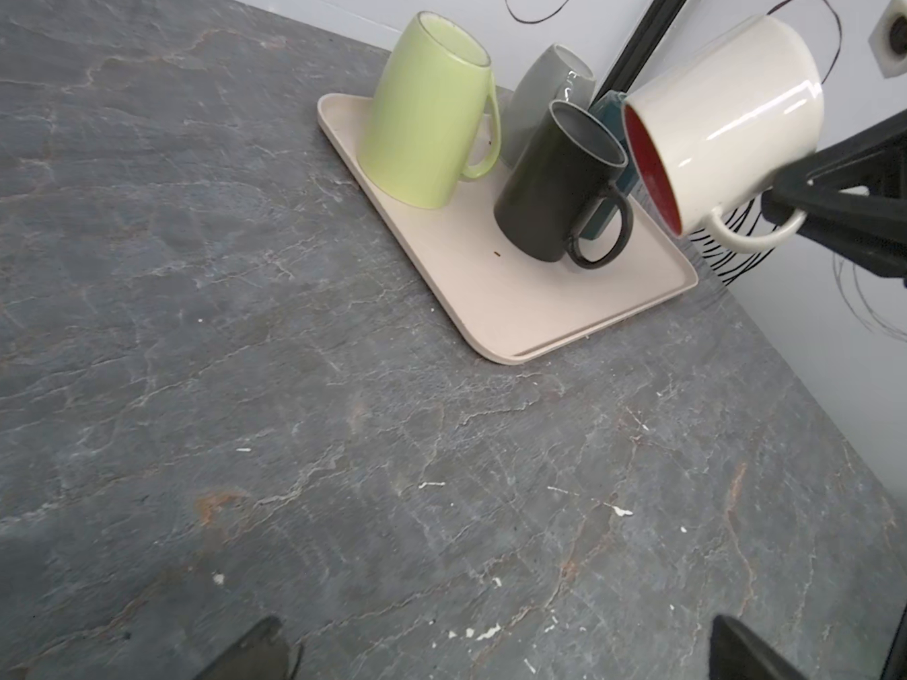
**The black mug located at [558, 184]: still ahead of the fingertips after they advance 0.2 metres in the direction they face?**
Yes

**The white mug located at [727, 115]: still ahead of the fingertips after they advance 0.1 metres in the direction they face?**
Yes

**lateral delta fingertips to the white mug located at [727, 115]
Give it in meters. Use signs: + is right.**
0.12

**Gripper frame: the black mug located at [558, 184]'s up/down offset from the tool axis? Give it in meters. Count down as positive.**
-0.05

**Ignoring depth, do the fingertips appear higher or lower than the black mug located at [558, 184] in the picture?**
Lower

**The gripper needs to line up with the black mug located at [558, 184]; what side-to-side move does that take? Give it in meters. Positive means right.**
0.05

